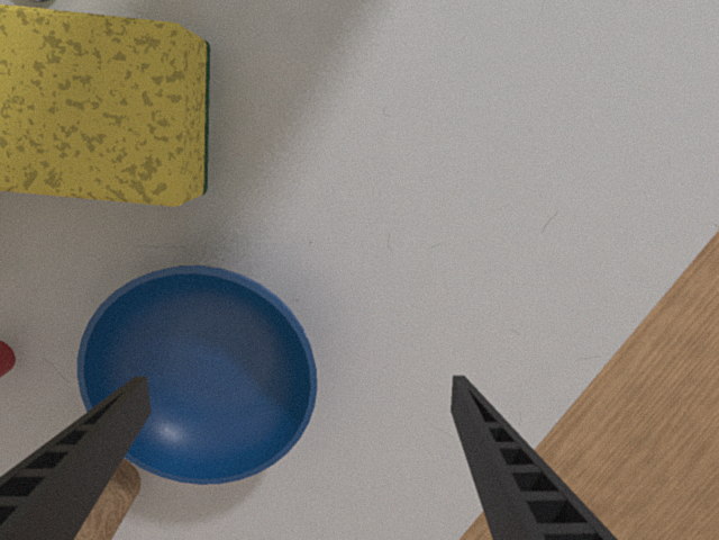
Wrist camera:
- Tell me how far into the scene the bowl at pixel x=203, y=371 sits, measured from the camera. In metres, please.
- 0.265 metres
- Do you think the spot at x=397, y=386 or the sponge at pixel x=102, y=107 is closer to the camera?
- The sponge at pixel x=102, y=107
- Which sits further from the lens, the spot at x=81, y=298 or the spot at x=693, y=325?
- The spot at x=693, y=325
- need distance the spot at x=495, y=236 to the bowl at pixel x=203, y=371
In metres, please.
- 0.159 metres
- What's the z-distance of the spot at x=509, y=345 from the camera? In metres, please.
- 0.269 metres
